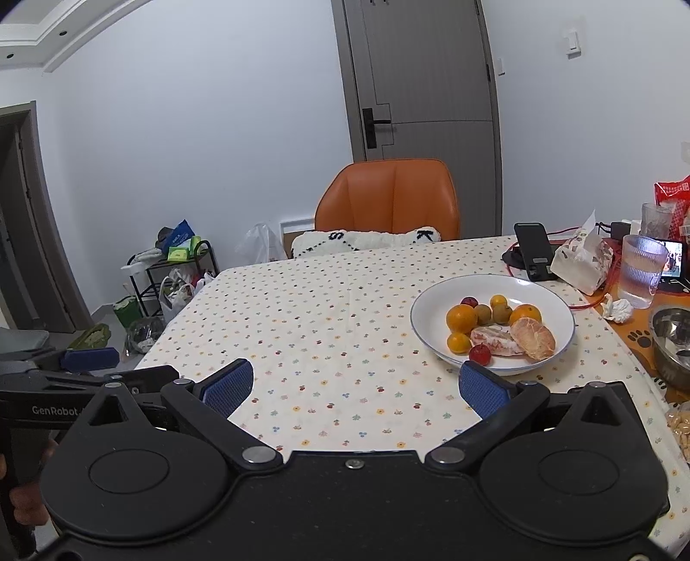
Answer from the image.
What's the camera depth reading for the spot at x=529, y=159? Don't use digits.
four feet
distance the spot at x=181, y=187 and the spot at x=462, y=177
Don't use digits.
six feet
Any idea how far the spot at x=529, y=159 is from the spot at x=388, y=22? Don't use digits.
four feet
Say the depth of the spot at x=421, y=19. Don't use digits.
four feet
What's the distance from my viewpoint to the spot at x=462, y=177? Don't use digits.
six feet
Let me know the depth of the spot at x=181, y=187. Don't use digits.
six feet
In this picture, how far from the camera is the spot at x=388, y=22? Don't use digits.
four feet
